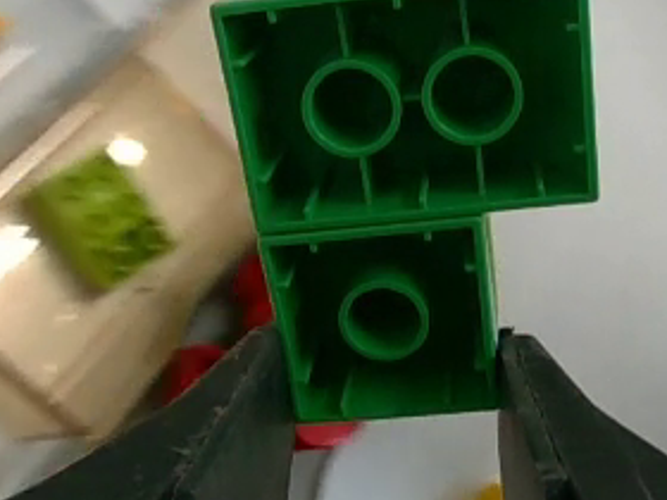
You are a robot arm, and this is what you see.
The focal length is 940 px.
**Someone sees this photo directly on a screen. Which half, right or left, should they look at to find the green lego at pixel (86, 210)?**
Left

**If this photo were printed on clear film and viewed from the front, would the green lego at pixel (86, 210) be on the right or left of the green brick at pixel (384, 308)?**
Left

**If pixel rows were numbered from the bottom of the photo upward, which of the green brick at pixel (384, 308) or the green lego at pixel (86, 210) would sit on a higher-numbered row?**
The green lego

